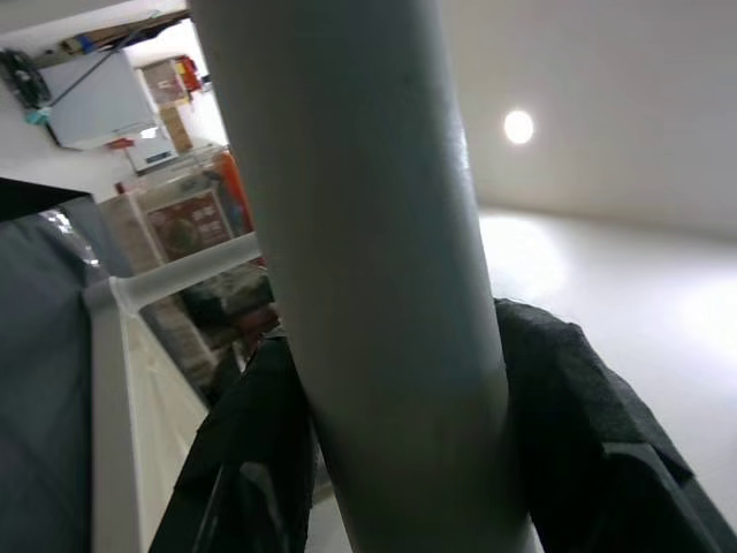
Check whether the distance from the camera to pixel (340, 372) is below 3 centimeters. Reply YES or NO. NO
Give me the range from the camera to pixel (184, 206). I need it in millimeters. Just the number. 1231
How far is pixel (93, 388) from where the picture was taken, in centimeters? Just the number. 45.3
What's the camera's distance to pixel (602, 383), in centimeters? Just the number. 6.5
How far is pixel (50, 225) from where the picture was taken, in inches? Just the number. 20.6
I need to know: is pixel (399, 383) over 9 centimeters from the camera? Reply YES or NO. NO
